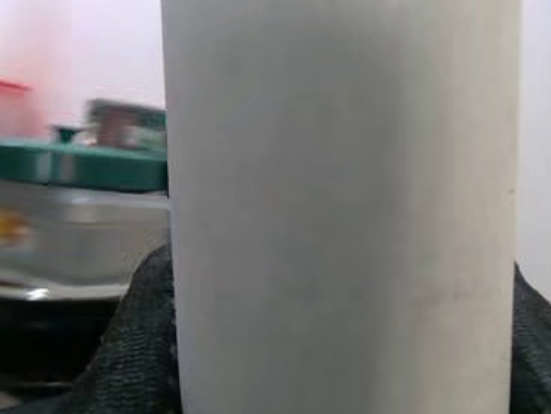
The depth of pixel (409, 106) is 0.05 m.
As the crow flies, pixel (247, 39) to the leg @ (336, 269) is 0.02 m.
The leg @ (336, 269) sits 0.05 m from the camera.
